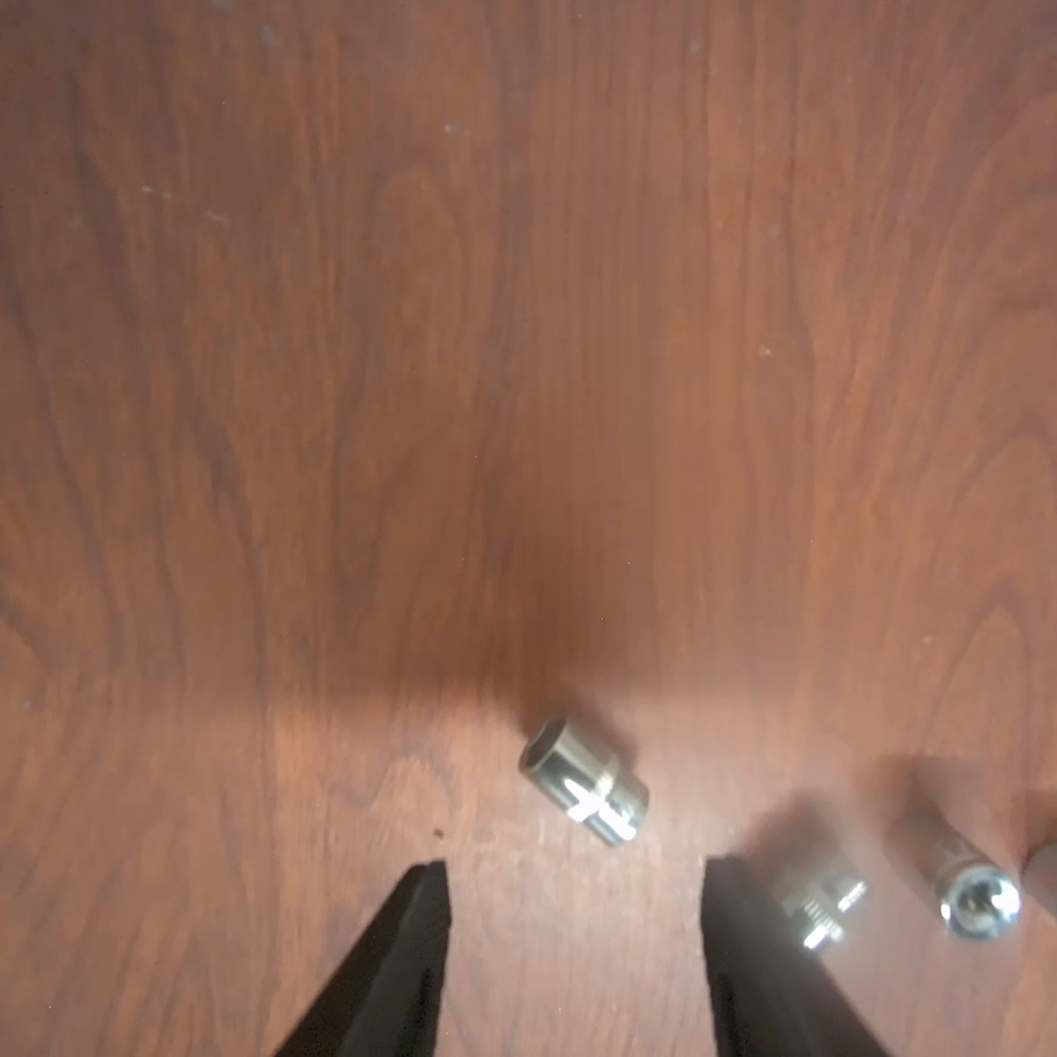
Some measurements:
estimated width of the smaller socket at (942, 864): 1.5 centimeters
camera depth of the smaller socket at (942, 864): 13.0 centimeters
